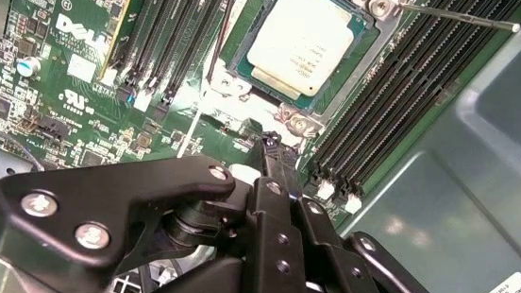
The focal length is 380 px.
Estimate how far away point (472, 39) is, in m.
0.187
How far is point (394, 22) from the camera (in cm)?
18.4
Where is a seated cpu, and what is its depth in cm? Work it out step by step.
Location: (306, 42)
Edge pixels: (265, 21), (338, 64)
Span in pixels = sqrt((338 - 265)**2 + (64 - 21)**2) = 85 px
Actual span ~ 4.3 cm
Distance = focal length * actual span / span in pixels = 380 * 4.3 / 85 = 19.2 cm
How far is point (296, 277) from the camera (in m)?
0.084
